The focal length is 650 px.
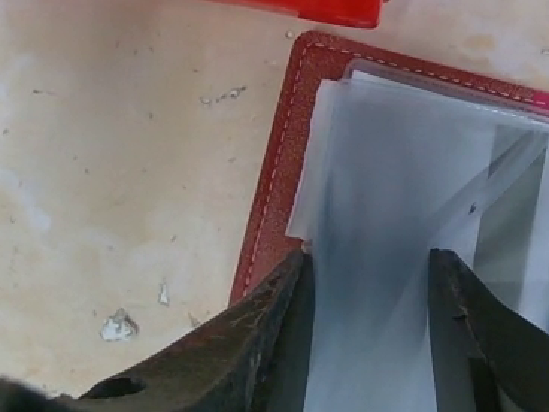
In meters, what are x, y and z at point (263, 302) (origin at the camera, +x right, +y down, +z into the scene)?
(-0.001, 0.016, 0.111)

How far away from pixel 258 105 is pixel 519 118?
0.206 feet

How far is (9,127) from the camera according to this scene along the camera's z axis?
17.4cm

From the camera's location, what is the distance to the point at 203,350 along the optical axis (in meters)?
0.09

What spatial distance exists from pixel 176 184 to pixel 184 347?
77 millimetres

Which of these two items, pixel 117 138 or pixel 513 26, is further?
pixel 117 138

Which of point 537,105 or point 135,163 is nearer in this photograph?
point 537,105

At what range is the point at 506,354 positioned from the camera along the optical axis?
82 millimetres

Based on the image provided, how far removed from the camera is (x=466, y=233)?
148 mm

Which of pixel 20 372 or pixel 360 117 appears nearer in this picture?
pixel 360 117

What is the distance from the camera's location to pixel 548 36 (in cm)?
14.4

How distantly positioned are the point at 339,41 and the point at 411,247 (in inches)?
2.06

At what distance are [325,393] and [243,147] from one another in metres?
0.06

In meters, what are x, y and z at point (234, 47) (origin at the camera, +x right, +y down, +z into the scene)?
(-0.009, -0.039, 0.160)

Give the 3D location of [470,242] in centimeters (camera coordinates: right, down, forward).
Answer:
(4.6, 0.9, 14.8)

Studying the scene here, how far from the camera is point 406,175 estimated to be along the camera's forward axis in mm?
148

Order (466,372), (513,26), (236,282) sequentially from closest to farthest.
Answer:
(466,372) < (513,26) < (236,282)

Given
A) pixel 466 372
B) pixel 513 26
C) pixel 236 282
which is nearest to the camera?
pixel 466 372

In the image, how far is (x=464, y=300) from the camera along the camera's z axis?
0.349ft

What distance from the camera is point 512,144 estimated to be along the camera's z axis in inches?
5.60

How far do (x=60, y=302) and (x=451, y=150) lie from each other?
0.345ft

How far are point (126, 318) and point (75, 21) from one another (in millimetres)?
75

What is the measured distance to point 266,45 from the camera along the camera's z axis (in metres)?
0.16
